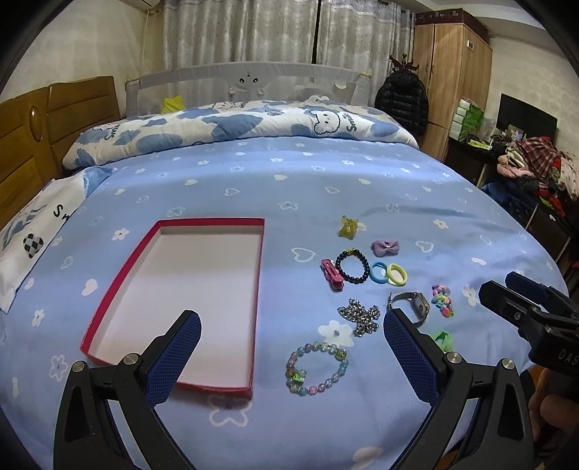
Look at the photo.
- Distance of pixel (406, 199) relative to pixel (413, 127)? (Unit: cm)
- ~191.3 cm
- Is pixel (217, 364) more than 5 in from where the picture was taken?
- yes
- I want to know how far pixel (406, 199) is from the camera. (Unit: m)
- ~0.547 m
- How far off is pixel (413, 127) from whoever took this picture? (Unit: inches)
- ~70.9 in
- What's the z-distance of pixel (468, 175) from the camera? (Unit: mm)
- ~1471 mm
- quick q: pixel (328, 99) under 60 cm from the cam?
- no
